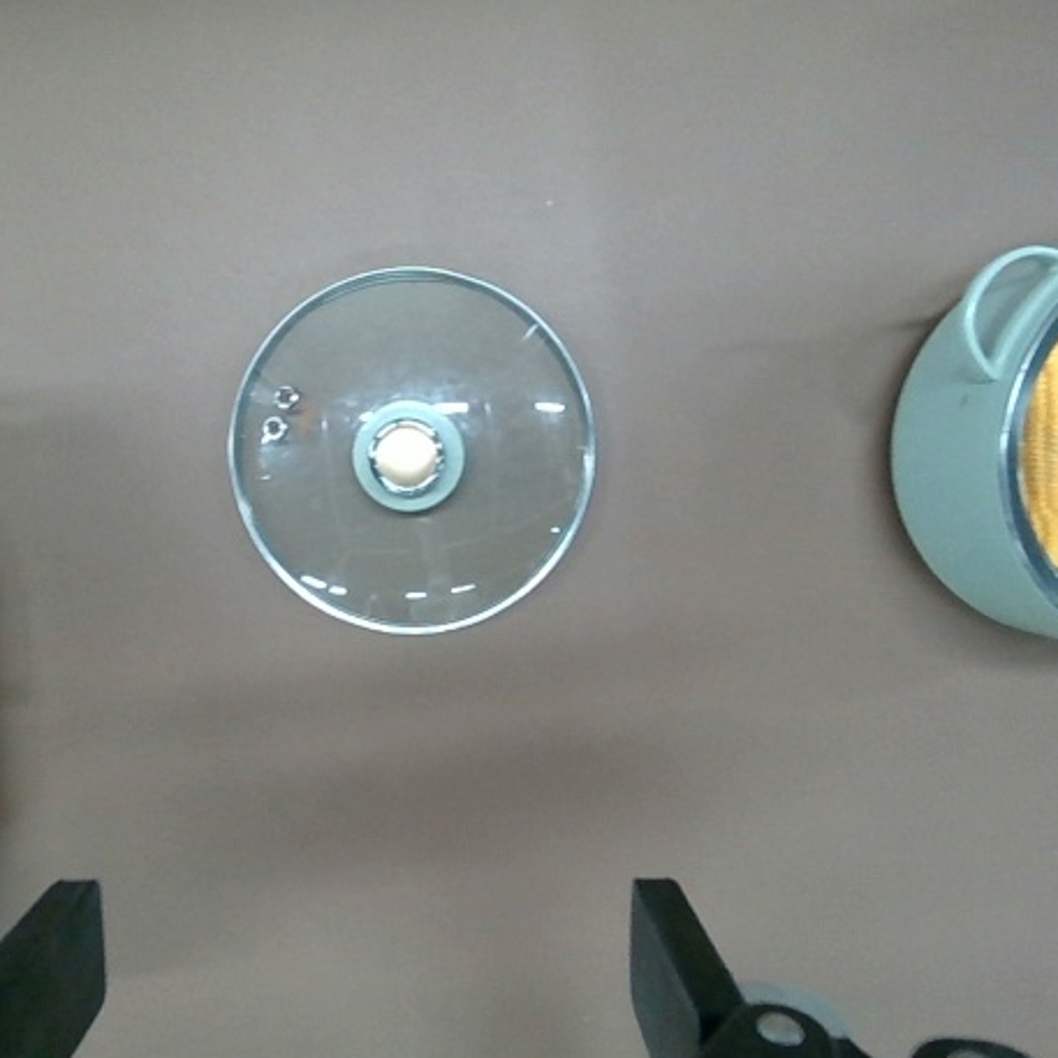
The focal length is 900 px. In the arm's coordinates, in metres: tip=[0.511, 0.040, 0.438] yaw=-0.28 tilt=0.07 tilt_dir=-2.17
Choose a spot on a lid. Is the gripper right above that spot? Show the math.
Lid: at (410, 434)
Going straight down, the gripper lands at: (425, 551)
Offset right in the image ≈ -0.006 m
Offset up in the image ≈ 0.078 m
Image right, in the arm's axes = (cos(yaw), sin(yaw)) = (cos(-0.28), sin(-0.28)) = (0.961, -0.276)
Image up, in the arm's axes = (-sin(yaw), cos(yaw)) = (0.276, 0.961)
Move = offset right * image right + offset up * image up = -0.006 * (0.961, -0.276) + 0.078 * (0.276, 0.961) = (0.016, 0.077) m
New position = tip + move = (0.511, 0.040) + (0.016, 0.077) = (0.527, 0.117) m
Distance to move = sqrt(0.016^2 + 0.077^2) = 0.079 m
Lined up (within 0.02 m)? 0.079 >= 0.02, so no
